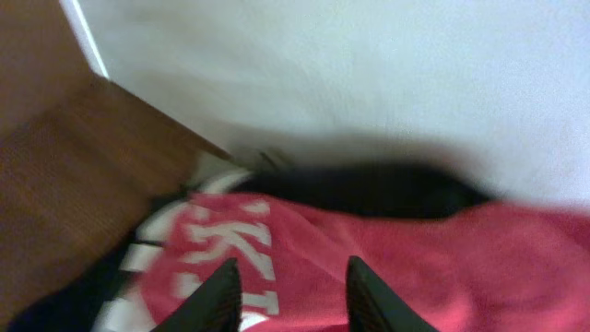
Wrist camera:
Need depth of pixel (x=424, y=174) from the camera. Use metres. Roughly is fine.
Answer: 0.21 m
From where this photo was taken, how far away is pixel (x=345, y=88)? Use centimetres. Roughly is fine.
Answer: 20 cm
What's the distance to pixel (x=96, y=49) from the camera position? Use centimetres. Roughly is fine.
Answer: 32 cm
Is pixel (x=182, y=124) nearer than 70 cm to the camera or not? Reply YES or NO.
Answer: YES
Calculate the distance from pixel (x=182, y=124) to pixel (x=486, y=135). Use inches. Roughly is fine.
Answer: 11 in
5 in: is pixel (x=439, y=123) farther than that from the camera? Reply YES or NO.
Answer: YES
